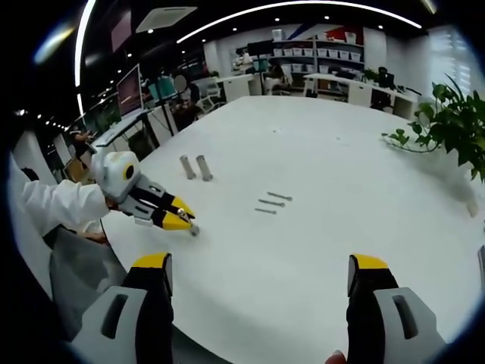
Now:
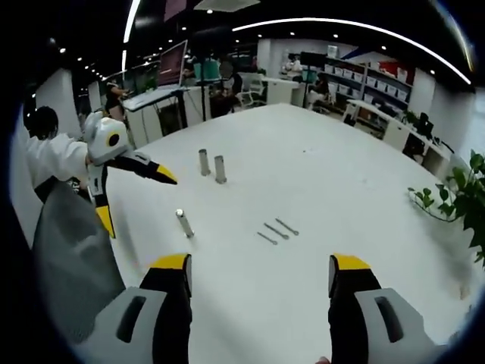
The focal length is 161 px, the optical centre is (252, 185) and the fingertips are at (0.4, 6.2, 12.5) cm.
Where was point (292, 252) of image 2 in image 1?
[292, 215]
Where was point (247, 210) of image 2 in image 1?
[240, 194]
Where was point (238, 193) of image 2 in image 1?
[226, 184]
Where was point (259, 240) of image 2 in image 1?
[259, 214]
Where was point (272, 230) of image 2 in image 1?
[268, 203]
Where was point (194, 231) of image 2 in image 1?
[199, 228]
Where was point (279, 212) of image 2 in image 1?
[268, 187]
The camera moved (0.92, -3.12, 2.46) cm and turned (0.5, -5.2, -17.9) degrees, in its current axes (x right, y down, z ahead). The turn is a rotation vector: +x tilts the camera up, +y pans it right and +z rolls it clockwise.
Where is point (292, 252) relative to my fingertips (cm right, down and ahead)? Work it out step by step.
Same point in image 1: (292, 215)
Lens distortion: too large to triangulate
Depth ≈ 24.7 cm
Right of the camera ≈ 6.8 cm
Down from the camera ≈ 11.1 cm
Offset = (right, down, depth) − fingertips = (6.8, 11.1, 24.7) − (0.4, 6.2, 12.5) = (6.4, 4.9, 12.2) cm
Would the fingertips close on that exact spot? no
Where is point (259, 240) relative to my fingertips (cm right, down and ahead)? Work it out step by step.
Same point in image 1: (259, 214)
Lens distortion: too large to triangulate
Depth ≈ 26.2 cm
Right of the camera ≈ 1.2 cm
Down from the camera ≈ 9.4 cm
Offset = (right, down, depth) − fingertips = (1.2, 9.4, 26.2) − (0.4, 6.2, 12.5) = (0.8, 3.2, 13.7) cm
Would the fingertips close on that exact spot? no
